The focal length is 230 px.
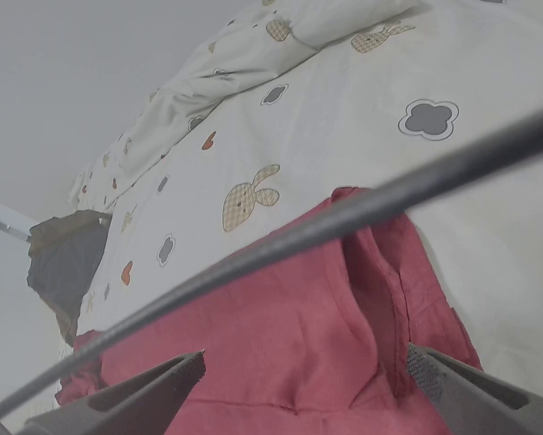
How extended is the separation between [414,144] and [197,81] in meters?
0.428

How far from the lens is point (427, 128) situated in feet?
0.465

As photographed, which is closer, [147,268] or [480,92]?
[480,92]

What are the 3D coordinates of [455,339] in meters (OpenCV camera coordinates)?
(0.084, 0.056, 0.077)

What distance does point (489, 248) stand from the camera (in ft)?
0.285

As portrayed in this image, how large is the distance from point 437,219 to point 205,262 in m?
0.210

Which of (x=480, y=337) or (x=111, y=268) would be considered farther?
(x=111, y=268)

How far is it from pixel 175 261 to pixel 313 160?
0.207 metres

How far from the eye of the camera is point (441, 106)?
0.462ft

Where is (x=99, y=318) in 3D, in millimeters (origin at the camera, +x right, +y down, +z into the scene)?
(-398, 212, 434)

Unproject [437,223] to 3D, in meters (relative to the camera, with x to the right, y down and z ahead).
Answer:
(0.094, 0.002, 0.111)

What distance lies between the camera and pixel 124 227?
0.534 m

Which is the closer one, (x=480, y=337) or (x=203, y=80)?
(x=480, y=337)

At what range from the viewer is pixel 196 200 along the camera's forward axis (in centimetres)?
31.2

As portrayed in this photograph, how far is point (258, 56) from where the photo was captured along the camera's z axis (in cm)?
32.0

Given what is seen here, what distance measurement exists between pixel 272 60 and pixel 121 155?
24.37 inches

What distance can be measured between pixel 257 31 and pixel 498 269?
425 mm

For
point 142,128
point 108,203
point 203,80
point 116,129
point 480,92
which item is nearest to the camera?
point 480,92

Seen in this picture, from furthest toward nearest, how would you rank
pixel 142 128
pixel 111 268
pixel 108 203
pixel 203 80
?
pixel 108 203
pixel 142 128
pixel 111 268
pixel 203 80

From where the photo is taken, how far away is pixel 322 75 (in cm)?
26.4

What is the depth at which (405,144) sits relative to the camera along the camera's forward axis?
0.484ft

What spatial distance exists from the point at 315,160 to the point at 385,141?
62mm

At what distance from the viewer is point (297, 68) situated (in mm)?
317
